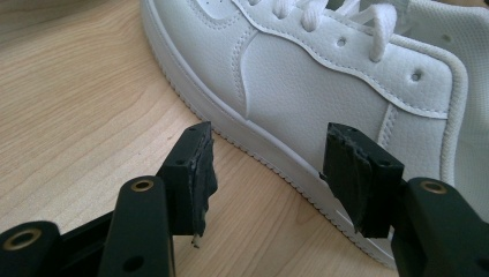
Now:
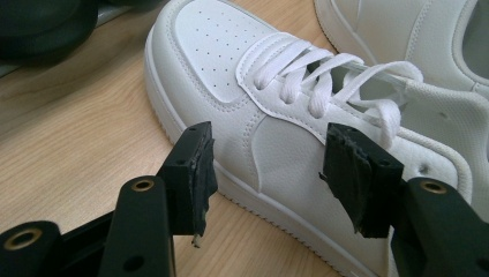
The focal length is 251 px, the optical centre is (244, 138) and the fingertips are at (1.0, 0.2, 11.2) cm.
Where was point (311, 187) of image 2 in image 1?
[301, 110]
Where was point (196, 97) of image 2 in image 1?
[188, 14]
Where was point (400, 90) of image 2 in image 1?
[402, 10]
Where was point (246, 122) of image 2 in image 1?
[236, 40]
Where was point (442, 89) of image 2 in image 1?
[448, 5]
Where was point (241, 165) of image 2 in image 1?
[229, 87]
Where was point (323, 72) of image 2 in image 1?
out of view
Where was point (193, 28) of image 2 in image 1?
out of view
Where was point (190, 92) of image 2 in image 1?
[182, 9]
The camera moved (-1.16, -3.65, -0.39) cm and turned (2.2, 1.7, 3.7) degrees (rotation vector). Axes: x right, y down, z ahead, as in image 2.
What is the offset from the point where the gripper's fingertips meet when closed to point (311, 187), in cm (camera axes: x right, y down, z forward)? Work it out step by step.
Match in image 1: (301, 110)
Lens distortion: small
Corrected for the turn = (301, 110) rotated by (-2.2, -1.7, -3.7) degrees = (291, 117)
Disparity in y = 117 - 187 = -70 px
Pixels from centre = 117 - 138 = -21 px
Depth = (focal length · move down - pixels from centre · move ahead) / disparity = (251 · (-3.65) - (-21) · (-0.39)) / (-70) = (-916.15 - 8.19) / (-70) = -924.34 / (-70) = 13.2 cm
Right of the camera = (x - centre x) · depth / focal length = (311 - 244) · 13.2 / 251 = 3.5 cm
Down from the camera = (y - centre y) · depth / focal length = (187 - 138) · 13.2 / 251 = 2.6 cm
Offset = (right, down, depth) - fingertips = (3.5, 2.6, 13.2) - (1.0, 0.2, 11.2) = (2.5, 2.4, 2.0) cm
Between the fingers? no
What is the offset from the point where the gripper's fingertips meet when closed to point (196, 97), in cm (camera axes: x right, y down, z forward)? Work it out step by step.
Match in image 1: (188, 14)
Lens distortion: small
Corrected for the turn = (188, 14) rotated by (-2.2, -1.7, -3.7) degrees = (174, 29)
Disparity in y = 29 - 97 = -68 px
Pixels from centre = 29 - 138 = -109 px
Depth = (focal length · move down - pixels from centre · move ahead) / disparity = (251 · (-3.65) - (-109) · (-0.39)) / (-68) = (-916.15 - 42.51) / (-68) = -958.66 / (-68) = 14.1 cm
Right of the camera = (x - centre x) · depth / focal length = (196 - 244) · 14.1 / 251 = -2.7 cm
Down from the camera = (y - centre y) · depth / focal length = (97 - 138) · 14.1 / 251 = -2.3 cm
Offset = (right, down, depth) - fingertips = (-2.7, -2.3, 14.1) - (1.0, 0.2, 11.2) = (-3.7, -2.5, 2.9) cm
Between the fingers? no
